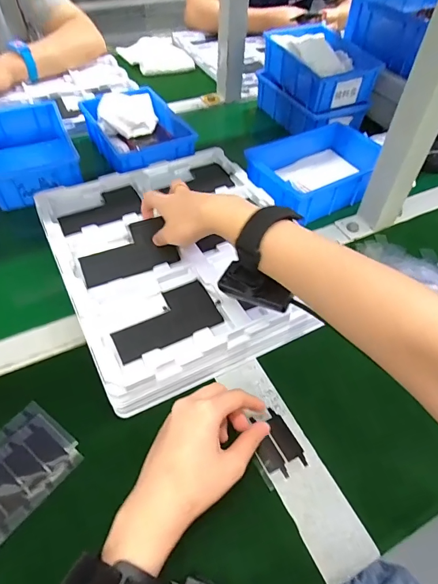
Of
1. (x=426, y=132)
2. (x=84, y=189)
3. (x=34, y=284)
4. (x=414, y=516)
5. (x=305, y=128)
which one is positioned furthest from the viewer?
(x=305, y=128)

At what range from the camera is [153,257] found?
1.444 feet

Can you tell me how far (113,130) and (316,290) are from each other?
0.512m

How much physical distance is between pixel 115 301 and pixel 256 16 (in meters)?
0.914

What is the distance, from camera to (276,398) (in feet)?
1.276

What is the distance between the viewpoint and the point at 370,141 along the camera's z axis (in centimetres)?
61.4

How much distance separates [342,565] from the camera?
30.2 cm

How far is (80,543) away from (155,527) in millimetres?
111

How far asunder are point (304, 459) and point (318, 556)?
72mm

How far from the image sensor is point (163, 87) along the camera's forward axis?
2.981 feet

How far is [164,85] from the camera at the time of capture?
2.969ft

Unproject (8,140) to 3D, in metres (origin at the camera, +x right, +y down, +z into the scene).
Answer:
(-0.349, -0.252, 0.646)

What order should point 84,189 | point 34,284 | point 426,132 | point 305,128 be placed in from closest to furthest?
point 426,132
point 84,189
point 34,284
point 305,128

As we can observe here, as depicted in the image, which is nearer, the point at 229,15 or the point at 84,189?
the point at 84,189

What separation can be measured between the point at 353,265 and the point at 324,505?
8.20 inches

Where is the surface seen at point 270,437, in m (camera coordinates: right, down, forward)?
(0.048, 0.135, 0.361)

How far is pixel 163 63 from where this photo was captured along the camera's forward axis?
2.887 feet

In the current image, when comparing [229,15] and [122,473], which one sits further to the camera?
[229,15]

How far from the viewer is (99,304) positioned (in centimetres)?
39.9

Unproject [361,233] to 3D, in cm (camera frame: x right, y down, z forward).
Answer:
(20.2, -8.3, 55.2)

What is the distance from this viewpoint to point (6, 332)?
581 millimetres

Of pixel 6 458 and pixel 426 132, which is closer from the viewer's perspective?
pixel 6 458

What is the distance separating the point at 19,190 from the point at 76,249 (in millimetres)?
186
